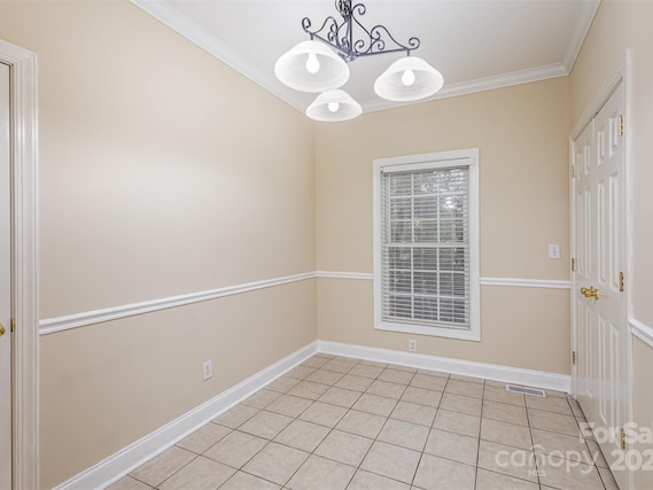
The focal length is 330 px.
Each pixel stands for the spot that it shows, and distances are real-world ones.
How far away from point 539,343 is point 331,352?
6.75ft

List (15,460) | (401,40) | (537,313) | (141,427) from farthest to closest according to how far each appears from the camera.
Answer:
1. (537,313)
2. (401,40)
3. (141,427)
4. (15,460)

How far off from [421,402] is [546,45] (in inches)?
115

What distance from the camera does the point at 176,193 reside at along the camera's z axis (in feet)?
7.18

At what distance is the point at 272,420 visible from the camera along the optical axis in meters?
2.41

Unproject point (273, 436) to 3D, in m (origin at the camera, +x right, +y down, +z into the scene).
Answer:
(-0.35, 1.27, 2.21)

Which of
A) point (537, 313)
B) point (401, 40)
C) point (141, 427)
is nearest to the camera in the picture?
point (141, 427)

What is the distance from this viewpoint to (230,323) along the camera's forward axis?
264 centimetres

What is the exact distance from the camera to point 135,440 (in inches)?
76.6

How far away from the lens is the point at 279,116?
3.22m

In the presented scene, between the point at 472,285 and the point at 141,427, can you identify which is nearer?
the point at 141,427

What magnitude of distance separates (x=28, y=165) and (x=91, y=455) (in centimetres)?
146

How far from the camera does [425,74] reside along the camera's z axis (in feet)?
5.56

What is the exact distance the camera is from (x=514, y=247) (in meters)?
2.98

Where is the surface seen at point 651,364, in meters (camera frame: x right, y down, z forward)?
(1.34, 0.49, 1.35)

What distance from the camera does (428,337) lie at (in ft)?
10.9

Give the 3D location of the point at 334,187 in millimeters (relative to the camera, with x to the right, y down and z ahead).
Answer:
(92, -650, 3759)

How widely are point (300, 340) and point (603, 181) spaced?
286cm

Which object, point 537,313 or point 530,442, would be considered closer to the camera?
point 530,442

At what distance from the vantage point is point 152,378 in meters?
2.04

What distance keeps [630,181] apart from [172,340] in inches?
105

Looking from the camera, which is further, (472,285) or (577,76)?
(472,285)

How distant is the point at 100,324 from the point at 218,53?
2016mm
